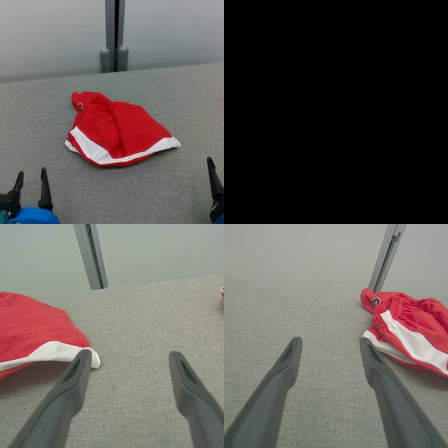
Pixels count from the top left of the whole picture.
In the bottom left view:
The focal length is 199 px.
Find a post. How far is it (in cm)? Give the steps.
Location: (87, 242)
Edge pixels: (79, 246), (100, 242)
Apparent size = sqrt((100 - 79)^2 + (246 - 242)^2) = 21 px
Real size: about 6.6 cm
Depth = focal length * real size / apparent size = 199 * 6.6 / 21 = 62.5 cm
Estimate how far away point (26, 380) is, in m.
0.209
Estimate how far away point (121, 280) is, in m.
0.691
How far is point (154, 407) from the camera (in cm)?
17.1
